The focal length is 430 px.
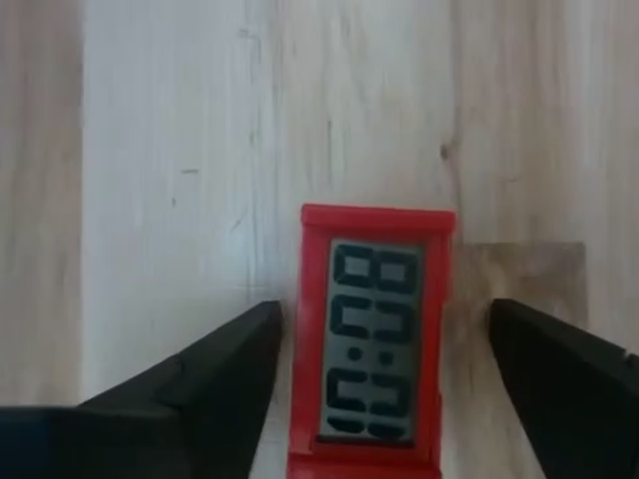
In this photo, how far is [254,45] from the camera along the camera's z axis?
117 millimetres

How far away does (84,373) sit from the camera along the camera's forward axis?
12.2 centimetres

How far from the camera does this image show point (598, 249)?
107 mm

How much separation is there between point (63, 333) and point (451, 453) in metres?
0.11

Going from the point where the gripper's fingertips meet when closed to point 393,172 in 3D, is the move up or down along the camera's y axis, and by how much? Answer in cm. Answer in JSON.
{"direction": "up", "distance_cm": 3.8}

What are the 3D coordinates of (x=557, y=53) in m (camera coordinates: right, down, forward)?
(0.063, -0.049, 0.109)

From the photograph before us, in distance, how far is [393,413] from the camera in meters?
0.10

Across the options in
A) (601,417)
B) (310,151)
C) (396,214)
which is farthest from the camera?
(310,151)

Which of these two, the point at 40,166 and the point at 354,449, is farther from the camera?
the point at 40,166

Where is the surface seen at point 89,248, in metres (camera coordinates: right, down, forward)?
(-0.062, 0.002, 0.122)

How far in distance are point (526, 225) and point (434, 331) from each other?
0.131 ft

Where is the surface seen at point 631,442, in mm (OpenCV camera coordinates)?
(44, 29, 57)

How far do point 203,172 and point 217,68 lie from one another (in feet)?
0.09

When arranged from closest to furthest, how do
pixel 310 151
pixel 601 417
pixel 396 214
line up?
pixel 601 417, pixel 396 214, pixel 310 151

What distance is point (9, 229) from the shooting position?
124 millimetres

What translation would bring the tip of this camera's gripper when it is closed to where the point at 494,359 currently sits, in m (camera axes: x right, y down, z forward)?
(0.028, 0.012, 0.001)

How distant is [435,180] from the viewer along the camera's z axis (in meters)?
0.11

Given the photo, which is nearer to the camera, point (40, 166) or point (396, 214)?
point (396, 214)

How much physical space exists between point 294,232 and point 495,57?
7.0 cm

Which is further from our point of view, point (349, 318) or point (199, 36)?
point (199, 36)

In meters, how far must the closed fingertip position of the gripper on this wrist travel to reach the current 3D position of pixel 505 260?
0.03

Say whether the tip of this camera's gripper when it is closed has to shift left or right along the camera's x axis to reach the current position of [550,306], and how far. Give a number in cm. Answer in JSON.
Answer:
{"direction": "right", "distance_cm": 4.2}

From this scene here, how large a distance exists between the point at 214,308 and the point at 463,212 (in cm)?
7.1

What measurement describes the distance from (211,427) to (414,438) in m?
0.05

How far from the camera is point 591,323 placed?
0.353ft

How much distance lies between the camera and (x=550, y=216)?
0.357 feet

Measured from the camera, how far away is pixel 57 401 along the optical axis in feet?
0.40
